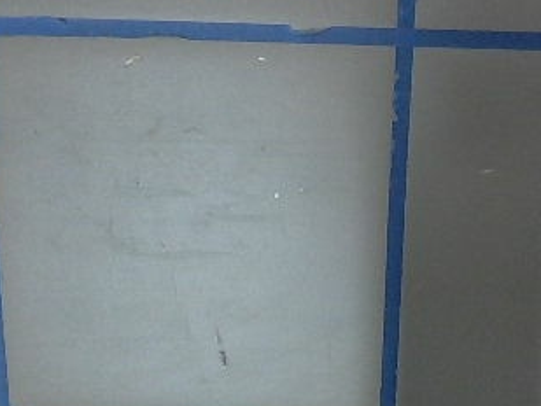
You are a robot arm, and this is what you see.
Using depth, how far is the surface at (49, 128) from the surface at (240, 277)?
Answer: It comes to 13.8 centimeters.
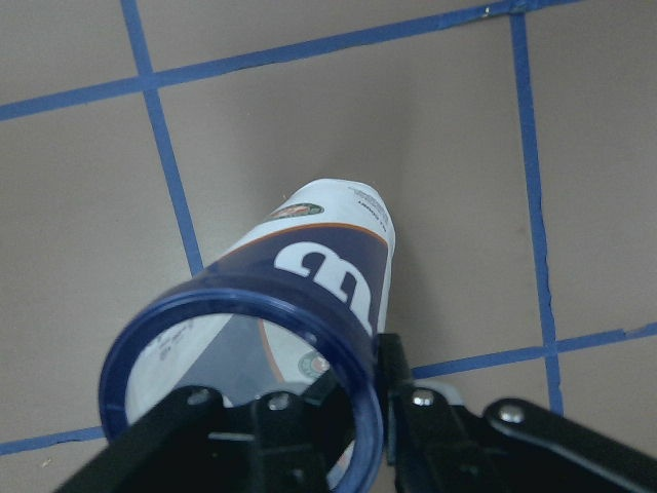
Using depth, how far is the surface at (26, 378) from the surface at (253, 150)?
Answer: It comes to 24.1 centimeters.
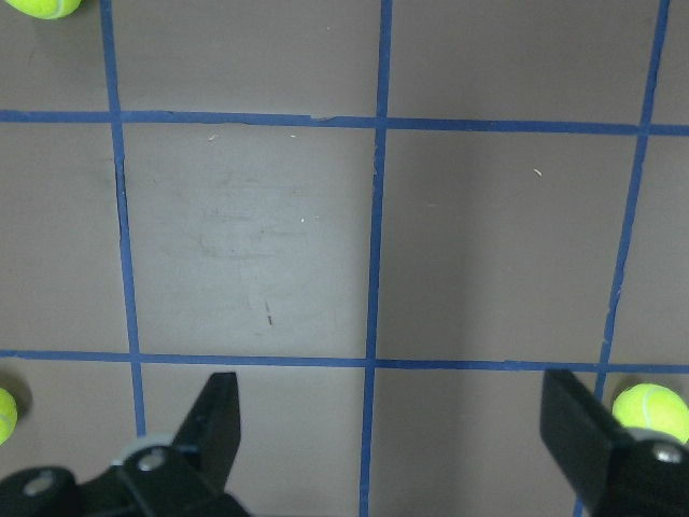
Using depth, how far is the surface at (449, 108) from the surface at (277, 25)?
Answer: It comes to 16.7 centimeters.
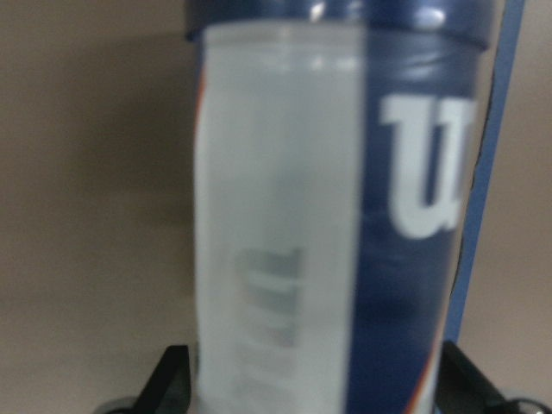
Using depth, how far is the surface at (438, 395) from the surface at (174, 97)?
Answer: It comes to 13.9 centimeters.
